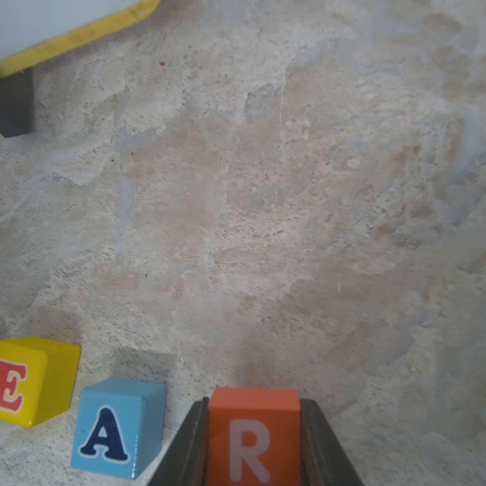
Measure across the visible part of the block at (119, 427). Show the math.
Real size ≈ 3.5 cm
Edges: (76, 421), (162, 434)
Apparent size = sqrt((162 - 76)^2 + (434 - 421)^2) = 87 px
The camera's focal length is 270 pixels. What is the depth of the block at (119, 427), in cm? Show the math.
Distance = focal length * real size / apparent size = 270 * 3.5 / 87 = 10.9 cm
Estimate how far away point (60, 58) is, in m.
0.17
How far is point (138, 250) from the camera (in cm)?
14.1
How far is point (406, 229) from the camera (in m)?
0.12
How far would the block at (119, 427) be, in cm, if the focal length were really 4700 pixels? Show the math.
Distance = focal length * real size / apparent size = 4700 * 3.5 / 87 = 189.1 cm
